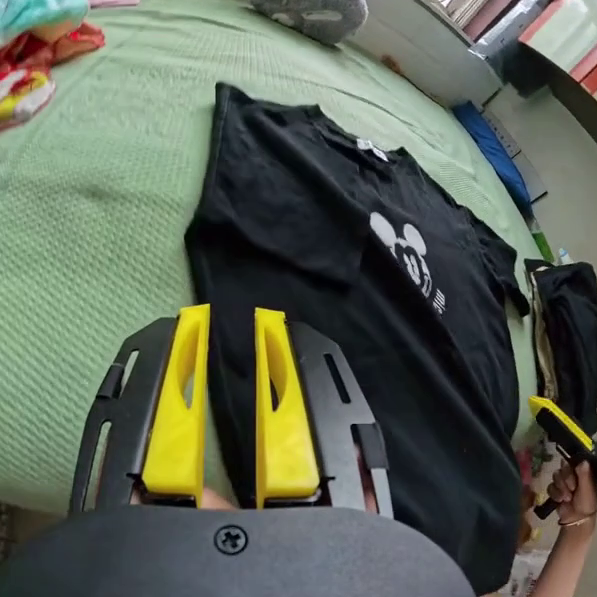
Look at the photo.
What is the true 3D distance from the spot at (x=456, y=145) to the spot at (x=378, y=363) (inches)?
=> Close to 44.6 inches.
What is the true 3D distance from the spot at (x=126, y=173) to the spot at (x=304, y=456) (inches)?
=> Close to 10.8 inches.
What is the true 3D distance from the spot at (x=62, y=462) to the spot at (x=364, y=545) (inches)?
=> Close to 8.1 inches.
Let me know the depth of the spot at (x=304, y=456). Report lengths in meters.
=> Roughly 0.067 meters.
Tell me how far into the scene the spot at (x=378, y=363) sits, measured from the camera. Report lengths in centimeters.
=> It's about 29.2 centimeters away.
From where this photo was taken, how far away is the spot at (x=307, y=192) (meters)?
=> Estimated at 0.317 meters.
